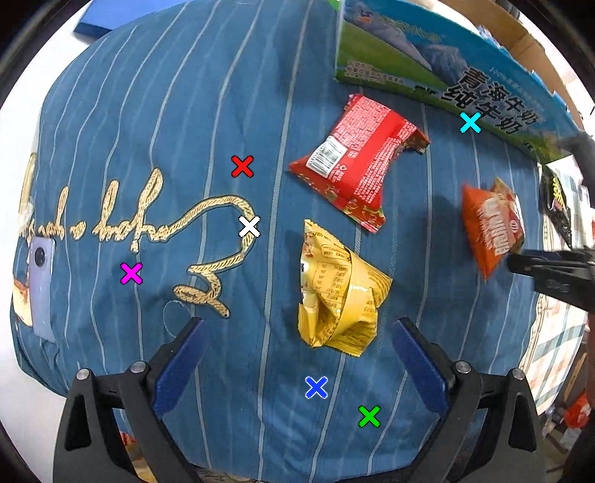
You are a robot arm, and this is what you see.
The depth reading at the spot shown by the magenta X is 20 centimetres.
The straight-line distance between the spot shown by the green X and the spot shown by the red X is 28 centimetres.
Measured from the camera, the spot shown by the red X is 19 centimetres away.
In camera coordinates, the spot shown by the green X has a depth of 19 centimetres.
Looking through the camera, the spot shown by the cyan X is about 19 centimetres away.
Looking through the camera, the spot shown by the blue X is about 20 centimetres away.
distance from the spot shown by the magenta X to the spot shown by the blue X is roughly 22 centimetres
